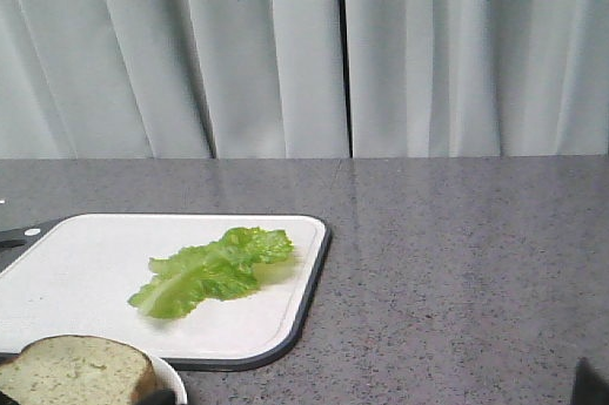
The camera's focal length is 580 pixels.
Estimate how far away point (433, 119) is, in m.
0.76
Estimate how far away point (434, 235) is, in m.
0.60
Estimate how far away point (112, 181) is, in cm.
76.2
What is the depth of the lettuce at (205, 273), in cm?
50.5
